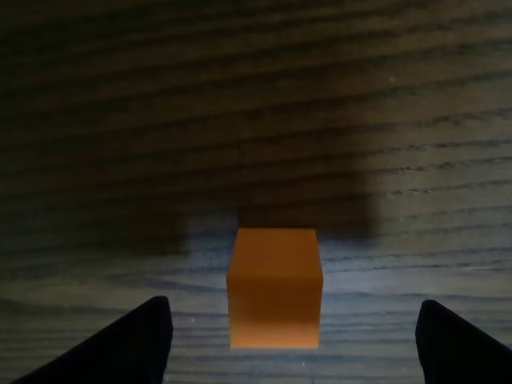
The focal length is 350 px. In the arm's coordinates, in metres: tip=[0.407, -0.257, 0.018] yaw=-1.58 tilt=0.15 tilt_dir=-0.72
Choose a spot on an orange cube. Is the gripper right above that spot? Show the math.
Orange cube: pixel (275, 289)
Spot straight below the gripper: (290, 320)
Error right in the image ≈ -0.004 m
Error up in the image ≈ 0.012 m
Image right, in the arm's axes = (cos(yaw), sin(yaw)) = (cos(-1.58), sin(-1.58)) = (-0.009, -1.000)
Image up, in the arm's axes = (-sin(yaw), cos(yaw)) = (1.000, -0.009)
Move = error right · image right + error up · image up = -0.004 · (-0.009, -1.000) + 0.012 · (1.000, -0.009) = (0.012, 0.004) m
Target = tip + move = (0.407, -0.257) + (0.012, 0.004) = (0.419, -0.253) m
Distance to move = √(0.012² + 0.004²) = 0.013 m
Lined up (within 0.02 m)? 0.013 < 0.02, so yes
